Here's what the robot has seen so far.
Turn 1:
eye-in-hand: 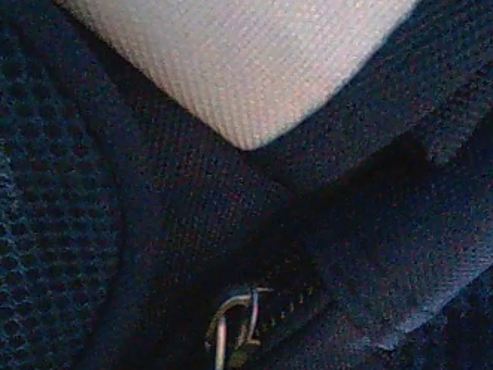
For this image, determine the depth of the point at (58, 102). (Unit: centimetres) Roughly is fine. 8
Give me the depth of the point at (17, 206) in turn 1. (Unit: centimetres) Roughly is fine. 8
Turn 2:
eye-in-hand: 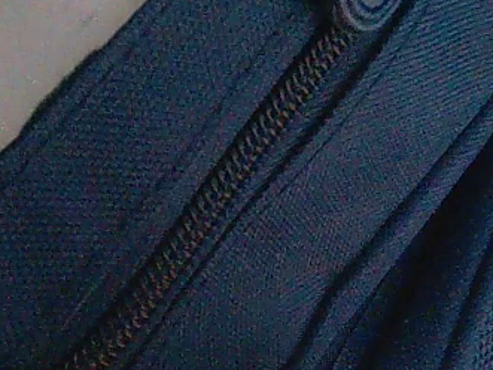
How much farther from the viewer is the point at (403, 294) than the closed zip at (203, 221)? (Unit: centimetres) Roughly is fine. 4
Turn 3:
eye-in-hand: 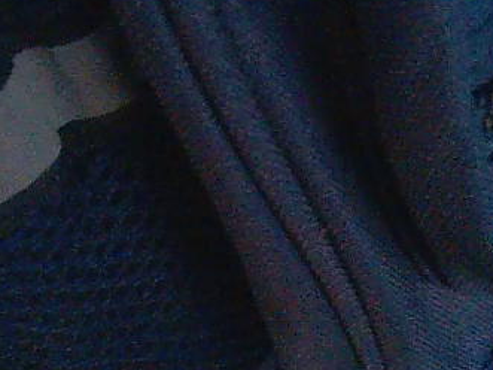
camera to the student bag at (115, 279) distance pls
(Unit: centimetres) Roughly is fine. 9
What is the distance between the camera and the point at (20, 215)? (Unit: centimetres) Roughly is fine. 8
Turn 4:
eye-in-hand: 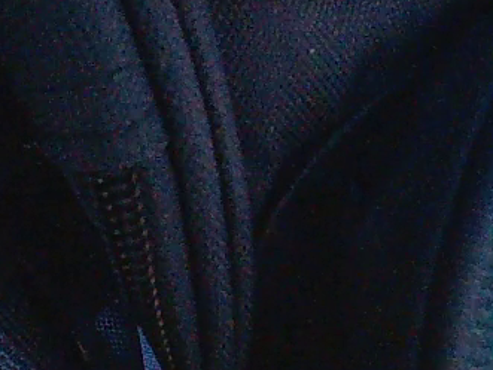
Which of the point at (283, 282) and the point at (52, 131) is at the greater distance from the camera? point at (283, 282)
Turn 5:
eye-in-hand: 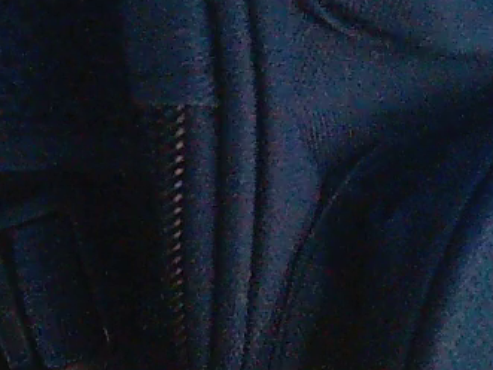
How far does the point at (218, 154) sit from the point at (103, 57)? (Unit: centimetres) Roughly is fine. 3
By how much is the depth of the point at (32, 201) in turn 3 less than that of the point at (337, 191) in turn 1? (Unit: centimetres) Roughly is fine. 2
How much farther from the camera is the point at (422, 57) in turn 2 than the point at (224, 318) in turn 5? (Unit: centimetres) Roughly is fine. 3
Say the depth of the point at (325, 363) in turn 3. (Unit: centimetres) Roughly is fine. 10
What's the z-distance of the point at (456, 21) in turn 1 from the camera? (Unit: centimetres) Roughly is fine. 9
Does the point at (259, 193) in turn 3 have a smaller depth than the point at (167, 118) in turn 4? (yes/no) No
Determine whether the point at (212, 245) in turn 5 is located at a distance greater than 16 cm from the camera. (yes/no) No
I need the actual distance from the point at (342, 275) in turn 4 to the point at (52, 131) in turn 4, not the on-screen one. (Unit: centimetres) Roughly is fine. 4
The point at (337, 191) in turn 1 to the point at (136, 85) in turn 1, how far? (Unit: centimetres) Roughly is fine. 4
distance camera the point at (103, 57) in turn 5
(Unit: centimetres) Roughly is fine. 9
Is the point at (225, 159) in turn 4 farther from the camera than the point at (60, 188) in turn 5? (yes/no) No
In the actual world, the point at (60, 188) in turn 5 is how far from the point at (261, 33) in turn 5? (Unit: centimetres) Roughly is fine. 4
